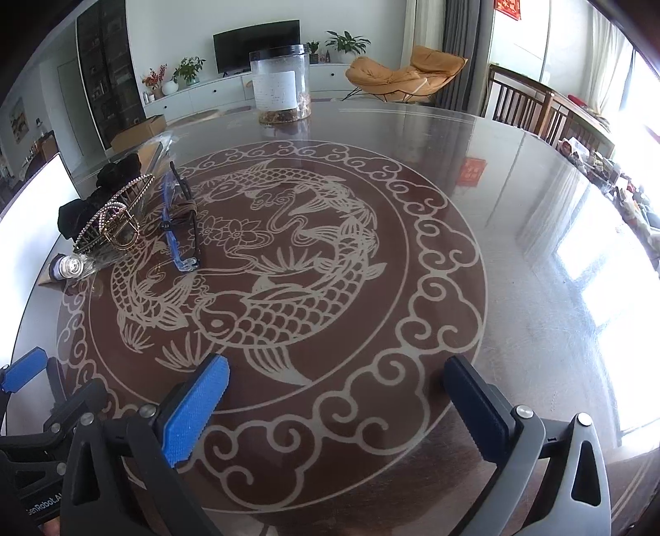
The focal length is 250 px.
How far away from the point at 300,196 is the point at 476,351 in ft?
0.520

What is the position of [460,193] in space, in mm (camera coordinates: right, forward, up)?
(112, 194, 79)

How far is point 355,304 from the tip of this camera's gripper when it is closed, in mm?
27

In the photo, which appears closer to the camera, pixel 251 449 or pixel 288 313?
pixel 251 449

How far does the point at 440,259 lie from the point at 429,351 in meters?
0.062

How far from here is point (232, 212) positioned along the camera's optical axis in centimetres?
17.5

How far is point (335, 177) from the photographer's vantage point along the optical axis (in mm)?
201

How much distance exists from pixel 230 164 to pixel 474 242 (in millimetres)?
236

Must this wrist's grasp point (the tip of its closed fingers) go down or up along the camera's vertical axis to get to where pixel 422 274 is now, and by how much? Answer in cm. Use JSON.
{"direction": "up", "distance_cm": 4.1}

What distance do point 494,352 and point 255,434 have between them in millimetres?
123

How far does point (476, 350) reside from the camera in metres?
0.113

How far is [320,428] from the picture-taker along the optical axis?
0.307ft

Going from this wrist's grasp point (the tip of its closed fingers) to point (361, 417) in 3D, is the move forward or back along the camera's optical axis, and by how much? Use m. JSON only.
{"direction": "back", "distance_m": 0.033}

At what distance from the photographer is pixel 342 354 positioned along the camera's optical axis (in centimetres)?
11.4

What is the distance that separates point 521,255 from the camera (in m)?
0.152

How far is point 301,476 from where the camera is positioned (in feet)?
0.265

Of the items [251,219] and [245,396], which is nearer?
[245,396]

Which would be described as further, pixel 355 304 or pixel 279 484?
pixel 355 304

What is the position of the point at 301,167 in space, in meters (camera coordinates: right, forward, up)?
(-0.030, 0.214, 0.106)

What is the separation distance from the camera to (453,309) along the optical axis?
5.01 inches

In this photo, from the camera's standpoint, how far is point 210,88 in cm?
171.8

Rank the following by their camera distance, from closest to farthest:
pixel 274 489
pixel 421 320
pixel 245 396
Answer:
pixel 274 489 → pixel 245 396 → pixel 421 320

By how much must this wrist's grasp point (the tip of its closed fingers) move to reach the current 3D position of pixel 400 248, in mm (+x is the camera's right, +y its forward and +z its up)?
(40, 23, 58)

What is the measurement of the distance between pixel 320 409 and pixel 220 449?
1.95 inches

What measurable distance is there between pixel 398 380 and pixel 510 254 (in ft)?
0.419

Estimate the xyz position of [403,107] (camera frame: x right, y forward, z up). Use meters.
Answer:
(0.122, 0.358, 0.309)

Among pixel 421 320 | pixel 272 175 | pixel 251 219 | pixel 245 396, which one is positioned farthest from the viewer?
pixel 272 175
